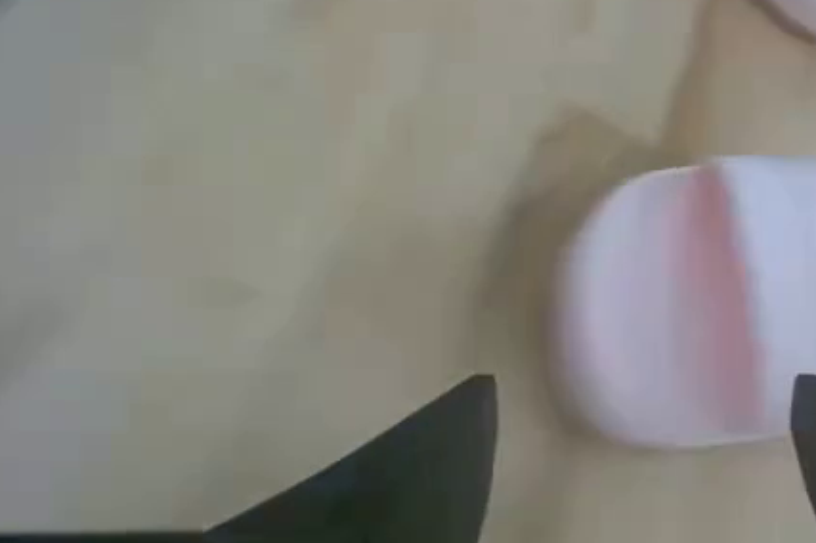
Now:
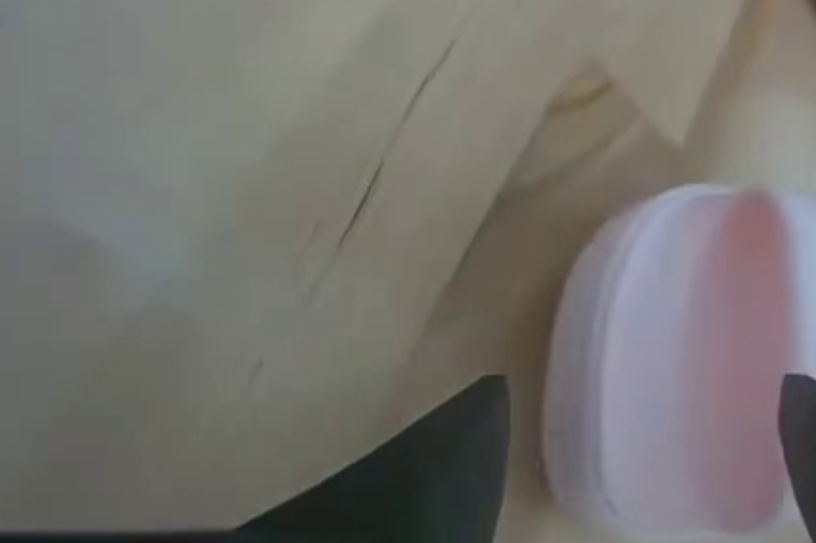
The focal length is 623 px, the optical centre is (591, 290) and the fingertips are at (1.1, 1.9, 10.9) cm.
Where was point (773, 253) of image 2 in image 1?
[720, 212]
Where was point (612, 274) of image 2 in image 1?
[587, 248]
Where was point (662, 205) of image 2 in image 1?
[625, 190]
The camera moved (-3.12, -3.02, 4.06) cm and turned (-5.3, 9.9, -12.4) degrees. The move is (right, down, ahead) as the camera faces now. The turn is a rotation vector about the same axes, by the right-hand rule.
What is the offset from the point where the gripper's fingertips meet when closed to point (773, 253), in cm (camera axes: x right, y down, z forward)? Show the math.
In image 1: (720, 212)
Lens distortion: small
Corrected for the turn = (720, 212) rotated by (5.3, -9.9, 12.4) degrees = (632, 173)
Shift in x = 632 - 773 = -141 px
Pixels from centre = 632 - 591 = 41 px
Depth = (focal length * move right - pixels from centre * move ahead) / shift = (623 * (-3.12) - 41 * 4.06) / (-141) = (-1943.76 - 166.46) / (-141) = -2110.22 / (-141) = 15.0 cm
Right of the camera = (x - centre x) * depth / focal length = (773 - 591) * 15.0 / 623 = 4.4 cm
Down from the camera = (y - centre y) * depth / focal length = (253 - 290) * 15.0 / 623 = -0.9 cm
From the fingertips = (right, down, depth) - fingertips = (4.4, -0.9, 15.0) - (1.1, 1.9, 10.9) = (3.3, -2.8, 4.1) cm
Between the fingers? no
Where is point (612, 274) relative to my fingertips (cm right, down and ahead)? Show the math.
In image 1: (587, 248)
Lens distortion: small
Corrected for the turn = (587, 248) rotated by (5.3, -9.9, 12.4) degrees = (494, 177)
Shift in x = 494 - 612 = -118 px
Pixels from centre = 494 - 591 = -97 px
Depth = (focal length * move right - pixels from centre * move ahead) / shift = (623 * (-3.12) - (-97) * 4.06) / (-118) = (-1943.76 - (-393.82)) / (-118) = -1549.94 / (-118) = 13.1 cm
Right of the camera = (x - centre x) * depth / focal length = (612 - 591) * 13.1 / 623 = 0.4 cm
Down from the camera = (y - centre y) * depth / focal length = (274 - 290) * 13.1 / 623 = -0.3 cm
From the fingertips = (right, down, depth) - fingertips = (0.4, -0.3, 13.1) - (1.1, 1.9, 10.9) = (-0.7, -2.2, 2.2) cm
Between the fingers? no
